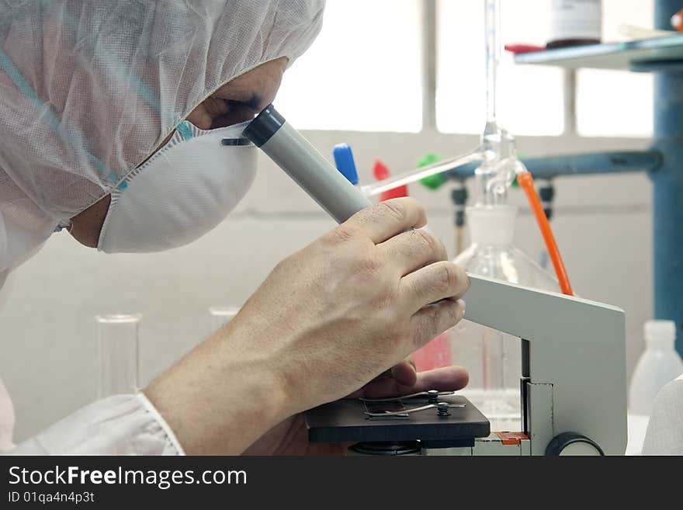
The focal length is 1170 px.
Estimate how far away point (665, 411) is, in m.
0.641
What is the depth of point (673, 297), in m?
0.948
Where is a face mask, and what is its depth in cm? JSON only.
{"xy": [179, 190], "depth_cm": 75.7}
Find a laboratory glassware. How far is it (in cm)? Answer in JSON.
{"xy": [487, 341], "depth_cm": 90.9}
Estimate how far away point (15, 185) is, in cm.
72.8
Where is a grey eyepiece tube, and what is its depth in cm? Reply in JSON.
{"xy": [305, 165], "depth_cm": 70.0}
